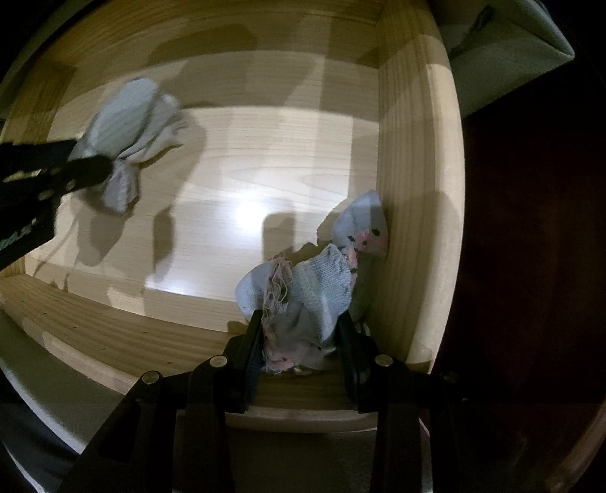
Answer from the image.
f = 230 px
Prompt: Compare the depth of point [299, 273] and point [265, 121]; which is closer to the camera?
Response: Point [299, 273]

Prompt: From where this photo was taken, how far away is point [259, 245]?
Response: 12.7 centimeters

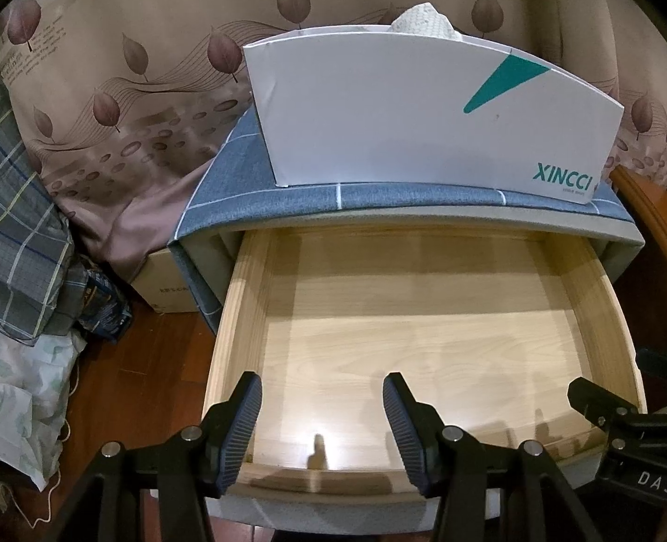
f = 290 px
Prompt: Compare the depth of the pulled-out wooden drawer at [237, 333] and the white XINCCI shoebox at [419, 119]; which is closer to the camera?
Response: The white XINCCI shoebox

Prompt: From where this photo was taken, how far away is the nightstand at [373, 198]?
Response: 18.6 centimeters

